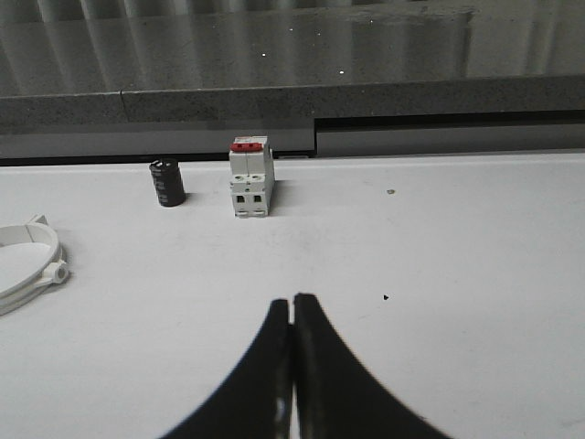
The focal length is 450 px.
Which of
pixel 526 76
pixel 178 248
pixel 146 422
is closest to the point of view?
pixel 146 422

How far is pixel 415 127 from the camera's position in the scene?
55.8 centimetres

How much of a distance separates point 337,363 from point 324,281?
0.30 metres

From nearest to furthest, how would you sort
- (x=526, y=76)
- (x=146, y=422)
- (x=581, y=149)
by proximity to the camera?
(x=146, y=422) < (x=526, y=76) < (x=581, y=149)

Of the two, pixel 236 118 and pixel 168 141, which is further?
pixel 168 141

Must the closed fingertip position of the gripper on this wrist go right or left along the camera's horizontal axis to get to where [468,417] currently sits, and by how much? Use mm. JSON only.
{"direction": "right", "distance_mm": 102}

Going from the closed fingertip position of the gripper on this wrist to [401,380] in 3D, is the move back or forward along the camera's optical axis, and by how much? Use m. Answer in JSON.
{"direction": "forward", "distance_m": 0.173}

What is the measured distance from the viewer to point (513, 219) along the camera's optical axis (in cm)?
43.1

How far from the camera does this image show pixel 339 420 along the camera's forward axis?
6.4 centimetres

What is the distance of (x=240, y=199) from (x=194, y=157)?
0.17 meters

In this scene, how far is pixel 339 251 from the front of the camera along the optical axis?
0.41 m

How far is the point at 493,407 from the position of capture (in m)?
0.27

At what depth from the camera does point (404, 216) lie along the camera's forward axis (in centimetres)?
44.9

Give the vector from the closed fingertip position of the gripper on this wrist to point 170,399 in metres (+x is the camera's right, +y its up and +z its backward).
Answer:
(-0.079, -0.090, -0.174)

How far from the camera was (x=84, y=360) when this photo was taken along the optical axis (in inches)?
12.64

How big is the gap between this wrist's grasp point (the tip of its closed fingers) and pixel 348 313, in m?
0.23

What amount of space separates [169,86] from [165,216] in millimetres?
168

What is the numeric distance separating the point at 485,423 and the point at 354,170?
12.90 inches

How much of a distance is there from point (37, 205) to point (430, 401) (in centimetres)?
46.2

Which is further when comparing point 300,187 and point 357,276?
point 300,187

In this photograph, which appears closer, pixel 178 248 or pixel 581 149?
pixel 178 248

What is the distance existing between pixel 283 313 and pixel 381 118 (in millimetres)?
497

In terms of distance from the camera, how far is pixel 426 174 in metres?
0.52

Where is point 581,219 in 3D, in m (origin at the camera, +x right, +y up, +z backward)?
(0.273, -0.010, -0.424)

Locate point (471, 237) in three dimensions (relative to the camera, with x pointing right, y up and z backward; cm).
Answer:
(16.5, -2.6, -41.2)

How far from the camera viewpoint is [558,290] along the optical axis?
349mm

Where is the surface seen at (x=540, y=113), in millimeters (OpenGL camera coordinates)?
(303, 115, -548)
